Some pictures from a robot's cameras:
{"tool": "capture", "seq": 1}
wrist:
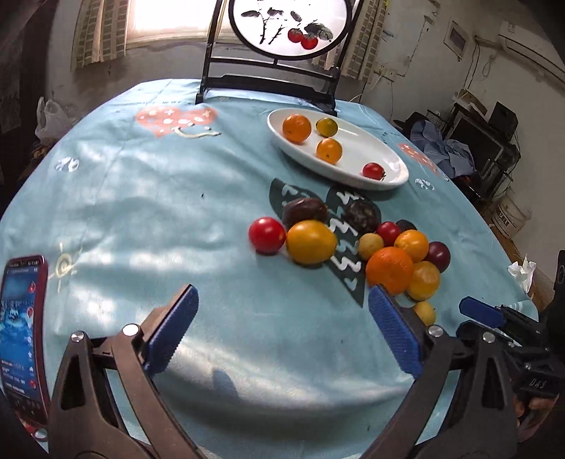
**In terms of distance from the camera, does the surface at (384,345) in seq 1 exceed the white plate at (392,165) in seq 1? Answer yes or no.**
No

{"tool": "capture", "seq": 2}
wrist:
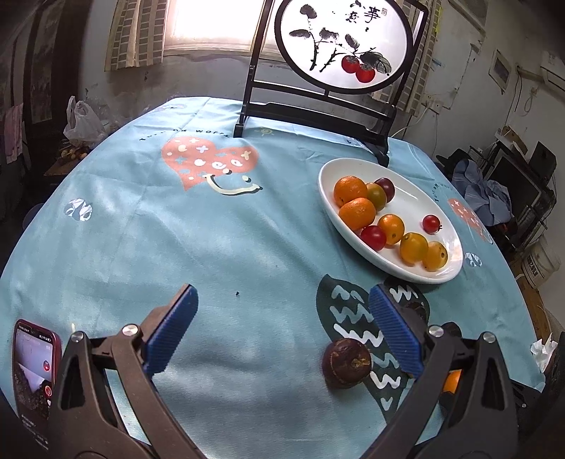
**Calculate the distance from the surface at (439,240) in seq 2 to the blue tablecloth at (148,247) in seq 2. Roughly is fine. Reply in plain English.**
Straight-line distance, the surface at (439,240) in seq 2 to the blue tablecloth at (148,247) in seq 2: 16 inches.

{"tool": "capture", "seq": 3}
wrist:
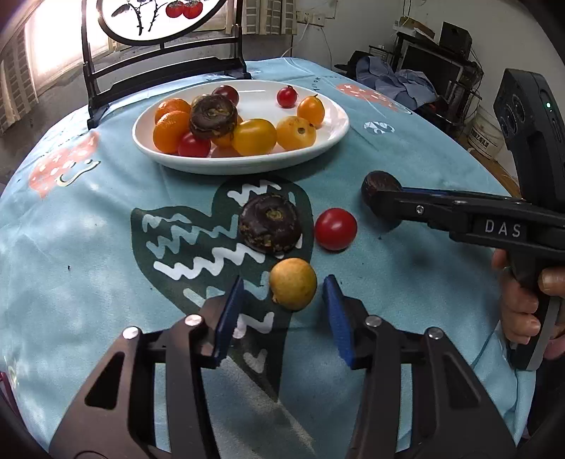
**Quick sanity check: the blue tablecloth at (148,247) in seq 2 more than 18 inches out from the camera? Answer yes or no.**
No

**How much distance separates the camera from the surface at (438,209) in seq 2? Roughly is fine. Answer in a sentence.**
Looking through the camera, the surface at (438,209) in seq 2 is about 13 inches away.

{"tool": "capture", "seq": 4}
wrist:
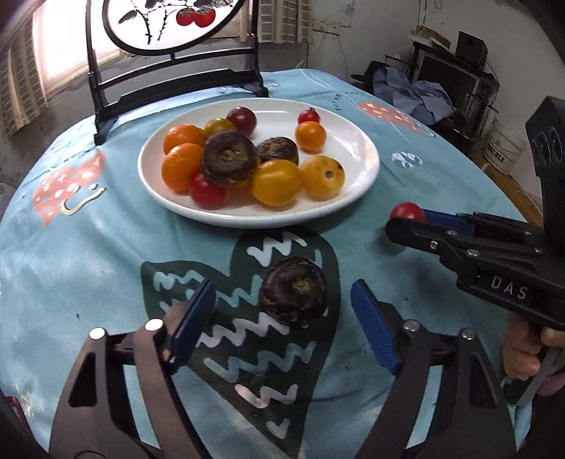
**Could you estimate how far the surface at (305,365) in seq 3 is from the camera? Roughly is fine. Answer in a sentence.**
The distance between the lens and the surface at (305,365) in seq 3 is 4 inches.

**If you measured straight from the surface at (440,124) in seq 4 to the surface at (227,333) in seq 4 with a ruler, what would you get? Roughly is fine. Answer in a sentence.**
Measured in 3D, the distance from the surface at (440,124) in seq 4 to the surface at (227,333) in seq 4 is 42 inches.

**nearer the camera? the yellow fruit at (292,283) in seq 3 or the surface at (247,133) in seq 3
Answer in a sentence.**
Between the surface at (247,133) in seq 3 and the yellow fruit at (292,283) in seq 3, the nearer to the camera turns out to be the yellow fruit at (292,283) in seq 3.

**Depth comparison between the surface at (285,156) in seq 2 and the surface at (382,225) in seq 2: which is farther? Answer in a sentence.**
Looking at the surface at (285,156) in seq 2 and the surface at (382,225) in seq 2, the one further back is the surface at (285,156) in seq 2.

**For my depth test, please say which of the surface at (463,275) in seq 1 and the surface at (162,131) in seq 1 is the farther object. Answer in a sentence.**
Depth comparison of the surface at (463,275) in seq 1 and the surface at (162,131) in seq 1: the farther is the surface at (162,131) in seq 1.

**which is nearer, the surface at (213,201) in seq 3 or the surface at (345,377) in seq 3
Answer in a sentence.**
In the comparison between the surface at (213,201) in seq 3 and the surface at (345,377) in seq 3, the closer to the camera is the surface at (345,377) in seq 3.

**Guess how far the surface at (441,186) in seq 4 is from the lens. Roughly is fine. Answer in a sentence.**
Relative to the camera, the surface at (441,186) in seq 4 sits at a depth of 8 inches.

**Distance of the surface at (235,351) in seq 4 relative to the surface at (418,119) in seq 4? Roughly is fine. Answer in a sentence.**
The surface at (235,351) in seq 4 lies at a distance from the surface at (418,119) in seq 4 of about 42 inches.

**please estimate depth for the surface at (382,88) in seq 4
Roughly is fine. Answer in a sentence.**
The scene depth at the surface at (382,88) in seq 4 is 34 inches.

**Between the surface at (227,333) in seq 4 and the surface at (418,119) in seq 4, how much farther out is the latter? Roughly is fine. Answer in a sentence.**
Measured from the camera, the surface at (418,119) in seq 4 sits behind the surface at (227,333) in seq 4 by 25 inches.

